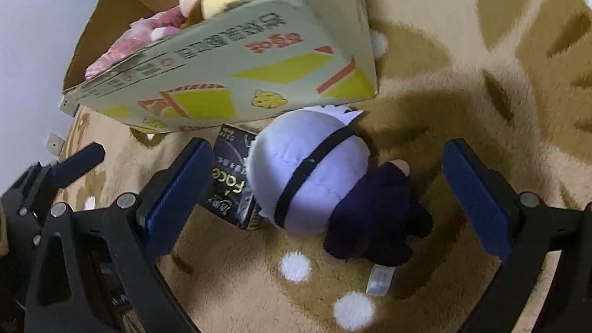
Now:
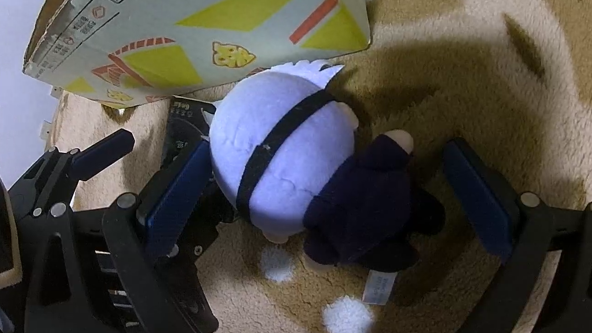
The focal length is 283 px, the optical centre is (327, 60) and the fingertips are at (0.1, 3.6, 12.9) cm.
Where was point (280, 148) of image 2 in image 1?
[320, 162]
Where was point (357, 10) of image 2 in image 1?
[368, 69]
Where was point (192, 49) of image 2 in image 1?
[237, 93]
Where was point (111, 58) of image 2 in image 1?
[162, 94]
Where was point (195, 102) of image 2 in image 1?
[237, 130]
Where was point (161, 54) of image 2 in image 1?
[209, 95]
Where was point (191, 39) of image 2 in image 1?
[238, 86]
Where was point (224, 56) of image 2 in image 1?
[262, 99]
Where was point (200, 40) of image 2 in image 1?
[245, 87]
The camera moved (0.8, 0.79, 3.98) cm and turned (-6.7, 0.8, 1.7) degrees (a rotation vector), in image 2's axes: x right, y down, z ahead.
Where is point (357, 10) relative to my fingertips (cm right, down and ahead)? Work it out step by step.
Match in image 1: (368, 69)
Lens distortion: small
Corrected for the turn = (368, 69) rotated by (6.7, -0.8, -1.7) degrees = (364, 35)
Shift in y = 35 - 10 = 25 px
Pixels from centre = 35 - 60 = -25 px
Depth = (focal length · move down - pixels from centre · move ahead) / shift = (283 · 0.79 - (-25) · 3.98) / 25 = (223.57 - (-99.5)) / 25 = 323.07 / 25 = 12.9 cm
Right of the camera = (x - centre x) · depth / focal length = (357 - 327) · 12.9 / 283 = 1.4 cm
Down from the camera = (y - centre y) · depth / focal length = (10 - 60) · 12.9 / 283 = -2.3 cm
From the fingertips = (right, down, depth) - fingertips = (1.4, -2.3, 12.9) - (0.1, 3.6, 12.9) = (1.3, -5.9, 0.0) cm
Between the fingers? no
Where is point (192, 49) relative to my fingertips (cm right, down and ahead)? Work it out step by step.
Match in image 1: (237, 93)
Lens distortion: too large to triangulate
Estimated depth ≈ 12.2 cm
Right of the camera ≈ -6.3 cm
Down from the camera ≈ -0.5 cm
From the fingertips = (right, down, depth) - fingertips = (-6.3, -0.5, 12.2) - (0.1, 3.6, 12.9) = (-6.4, -4.1, -0.7) cm
Between the fingers? no
